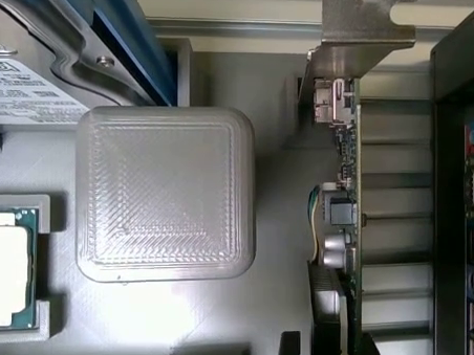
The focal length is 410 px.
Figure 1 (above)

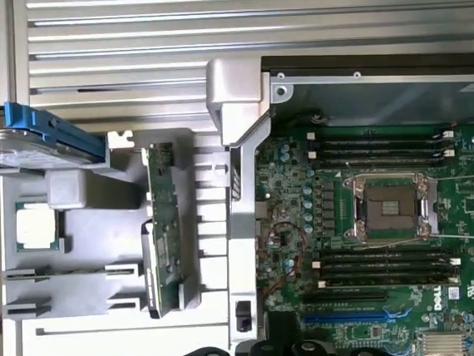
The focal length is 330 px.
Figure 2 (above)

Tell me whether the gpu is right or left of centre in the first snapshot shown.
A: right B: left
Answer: A
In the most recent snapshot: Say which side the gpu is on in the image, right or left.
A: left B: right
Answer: A
